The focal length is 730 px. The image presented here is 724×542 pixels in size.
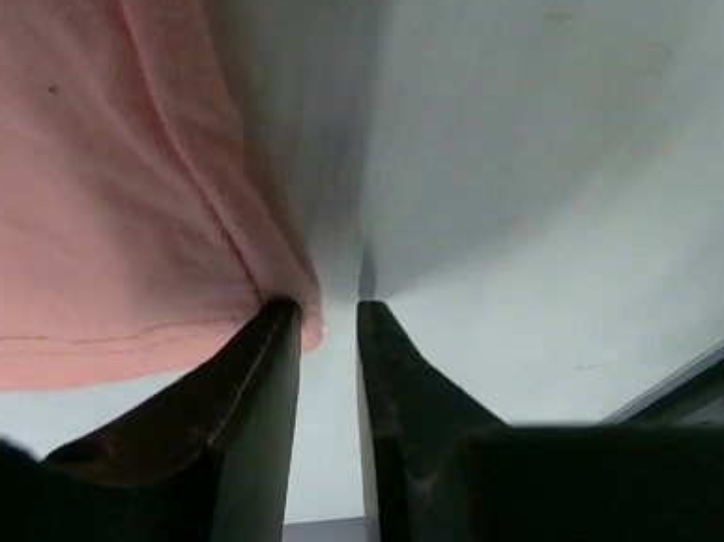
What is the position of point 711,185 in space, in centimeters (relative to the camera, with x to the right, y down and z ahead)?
(6.1, -1.5, 12.7)

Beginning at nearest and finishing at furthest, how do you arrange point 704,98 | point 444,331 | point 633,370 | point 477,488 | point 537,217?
point 477,488
point 704,98
point 537,217
point 444,331
point 633,370

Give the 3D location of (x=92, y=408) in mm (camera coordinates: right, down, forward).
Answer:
(-70, 36, 192)

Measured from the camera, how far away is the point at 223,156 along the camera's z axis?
0.10 metres

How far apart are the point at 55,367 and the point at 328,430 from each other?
0.10 metres

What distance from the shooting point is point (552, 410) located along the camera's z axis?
0.822 ft

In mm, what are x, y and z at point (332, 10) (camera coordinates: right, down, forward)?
(-3, -30, 81)

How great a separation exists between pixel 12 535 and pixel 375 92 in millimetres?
73

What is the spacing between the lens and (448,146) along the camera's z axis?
108mm

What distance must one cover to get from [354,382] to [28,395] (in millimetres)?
82

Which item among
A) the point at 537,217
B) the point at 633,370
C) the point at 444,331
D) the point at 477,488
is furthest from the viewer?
the point at 633,370

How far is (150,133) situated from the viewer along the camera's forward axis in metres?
0.10

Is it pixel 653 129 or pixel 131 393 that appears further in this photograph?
pixel 131 393

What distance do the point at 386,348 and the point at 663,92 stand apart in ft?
0.18

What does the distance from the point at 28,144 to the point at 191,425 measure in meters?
0.04

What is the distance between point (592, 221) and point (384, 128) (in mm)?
52

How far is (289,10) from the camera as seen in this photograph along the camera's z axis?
81 mm

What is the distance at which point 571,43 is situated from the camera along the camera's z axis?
0.09 m

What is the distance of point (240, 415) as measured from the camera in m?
0.09

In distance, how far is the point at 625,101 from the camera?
10.3 centimetres

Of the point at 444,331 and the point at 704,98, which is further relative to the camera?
the point at 444,331

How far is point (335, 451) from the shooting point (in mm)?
266

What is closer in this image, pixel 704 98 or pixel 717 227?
pixel 704 98
